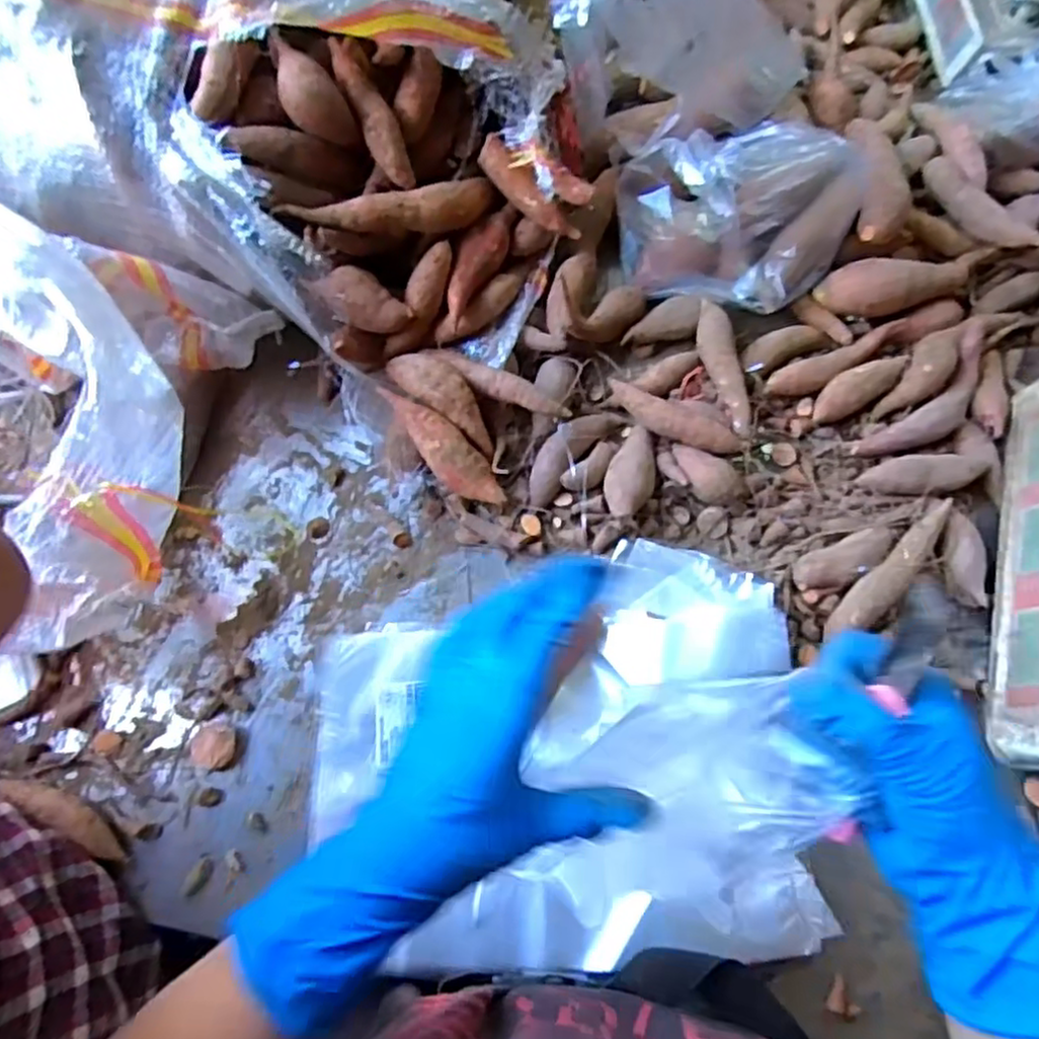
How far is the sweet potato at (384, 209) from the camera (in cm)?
54.3
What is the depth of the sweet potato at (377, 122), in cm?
52.4
